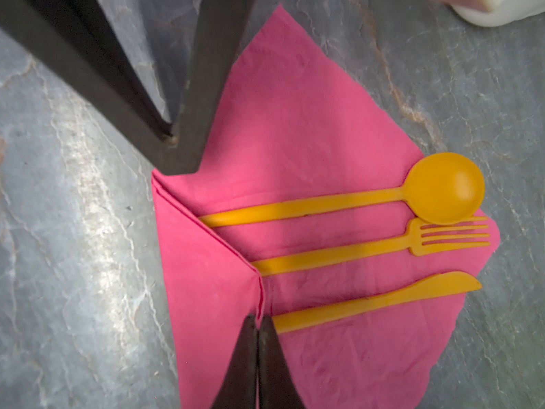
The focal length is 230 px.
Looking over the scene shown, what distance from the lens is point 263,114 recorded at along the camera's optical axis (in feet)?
0.41

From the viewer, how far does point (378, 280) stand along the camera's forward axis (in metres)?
0.14

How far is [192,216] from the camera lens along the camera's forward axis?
0.11m

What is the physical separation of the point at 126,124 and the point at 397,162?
14.8 cm

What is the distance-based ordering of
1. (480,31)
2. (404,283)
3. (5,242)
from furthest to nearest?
(480,31)
(404,283)
(5,242)

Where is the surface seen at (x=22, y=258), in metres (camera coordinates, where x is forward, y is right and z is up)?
(0.093, -0.109, -0.022)

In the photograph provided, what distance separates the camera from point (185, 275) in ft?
0.36

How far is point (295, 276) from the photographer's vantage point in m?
0.13

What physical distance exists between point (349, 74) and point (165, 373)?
183mm

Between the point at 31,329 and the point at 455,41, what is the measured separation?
29.1 cm

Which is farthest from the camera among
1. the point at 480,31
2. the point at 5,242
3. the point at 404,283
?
the point at 480,31

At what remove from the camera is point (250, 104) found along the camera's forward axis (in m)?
0.12

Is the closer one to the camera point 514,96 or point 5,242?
point 5,242

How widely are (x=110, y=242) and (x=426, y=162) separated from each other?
177 mm

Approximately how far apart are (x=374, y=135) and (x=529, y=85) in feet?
0.49

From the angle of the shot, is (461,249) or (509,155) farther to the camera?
(509,155)

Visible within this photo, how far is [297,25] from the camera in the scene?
13.0 centimetres

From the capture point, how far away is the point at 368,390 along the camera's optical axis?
0.14m

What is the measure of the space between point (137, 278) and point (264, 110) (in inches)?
4.06

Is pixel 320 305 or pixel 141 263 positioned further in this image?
pixel 320 305

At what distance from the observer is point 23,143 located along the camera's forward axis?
9.3cm

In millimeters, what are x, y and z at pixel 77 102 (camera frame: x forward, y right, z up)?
(98, -90, 44)

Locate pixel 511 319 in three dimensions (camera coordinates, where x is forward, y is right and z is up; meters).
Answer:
(0.186, 0.176, -0.079)
